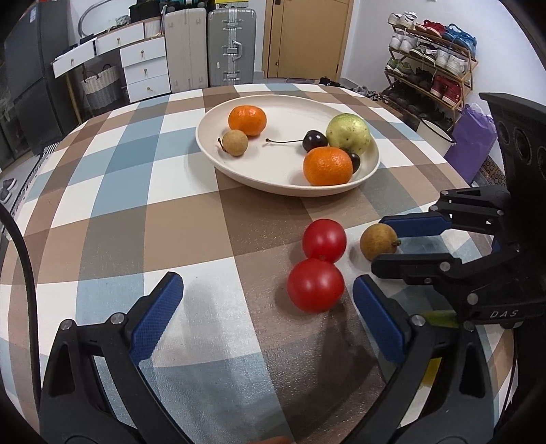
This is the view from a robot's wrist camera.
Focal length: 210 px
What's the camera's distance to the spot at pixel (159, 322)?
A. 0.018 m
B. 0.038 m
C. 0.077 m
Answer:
C
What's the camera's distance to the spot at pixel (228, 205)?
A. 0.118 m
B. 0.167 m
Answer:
B
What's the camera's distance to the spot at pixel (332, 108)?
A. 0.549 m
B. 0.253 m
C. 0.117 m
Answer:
B
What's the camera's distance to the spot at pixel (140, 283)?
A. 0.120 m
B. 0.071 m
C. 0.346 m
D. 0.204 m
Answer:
A
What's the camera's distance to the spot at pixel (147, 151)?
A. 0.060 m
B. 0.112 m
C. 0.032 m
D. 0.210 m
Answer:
D
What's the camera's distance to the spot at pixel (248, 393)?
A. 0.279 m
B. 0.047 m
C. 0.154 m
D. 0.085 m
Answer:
D
